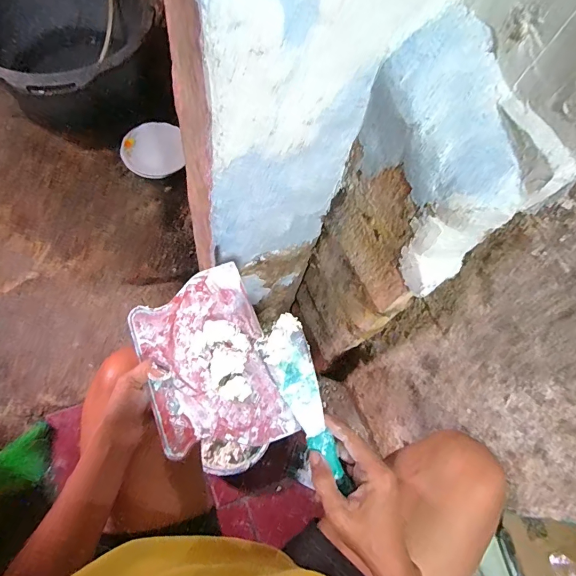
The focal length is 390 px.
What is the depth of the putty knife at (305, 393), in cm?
37.4
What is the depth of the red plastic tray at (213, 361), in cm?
43.5
